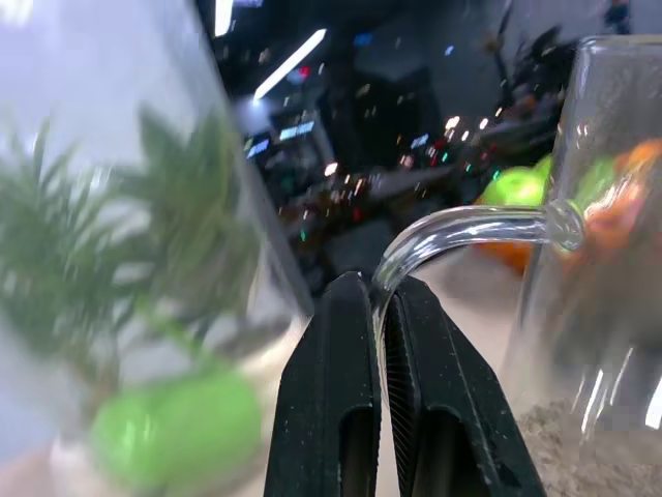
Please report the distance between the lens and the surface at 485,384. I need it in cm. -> roughly 6.3 cm
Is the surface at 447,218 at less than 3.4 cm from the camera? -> no
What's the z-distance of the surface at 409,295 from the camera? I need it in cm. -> roughly 7.9 cm
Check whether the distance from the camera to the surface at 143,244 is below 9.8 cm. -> no
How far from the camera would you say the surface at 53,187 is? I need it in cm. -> roughly 22.4 cm
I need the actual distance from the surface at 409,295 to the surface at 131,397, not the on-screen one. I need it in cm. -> roughly 21.6 cm
